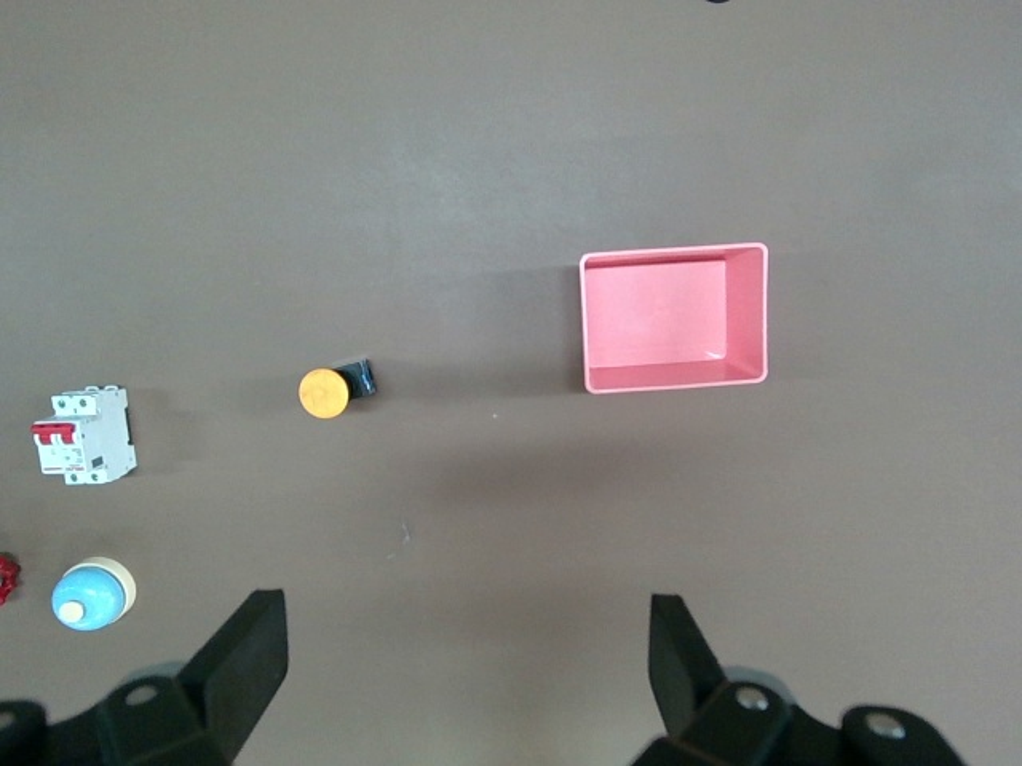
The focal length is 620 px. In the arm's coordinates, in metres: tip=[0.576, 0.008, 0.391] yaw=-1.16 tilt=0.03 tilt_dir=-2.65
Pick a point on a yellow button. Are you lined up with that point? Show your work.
Yellow button: at (324, 394)
Going straight down, the gripper lands at: (497, 388)
Offset right in the image ≈ -0.132 m
Offset up in the image ≈ 0.008 m
Image right, in the arm's axes = (cos(yaw), sin(yaw)) = (cos(-1.16), sin(-1.16)) = (0.399, -0.917)
Image up, in the arm's axes = (-sin(yaw), cos(yaw)) = (0.917, 0.399)
Move = offset right × image right + offset up × image up = -0.132 × (0.399, -0.917) + 0.008 × (0.917, 0.399) = (-0.045, 0.124) m
Goal = tip + move = (0.576, 0.008) + (-0.045, 0.124) = (0.531, 0.132) m
Length of the move = √((-0.045)² + 0.124²) = 0.132 m
Lined up (within 0.02 m)? 0.132 ≥ 0.02, so no
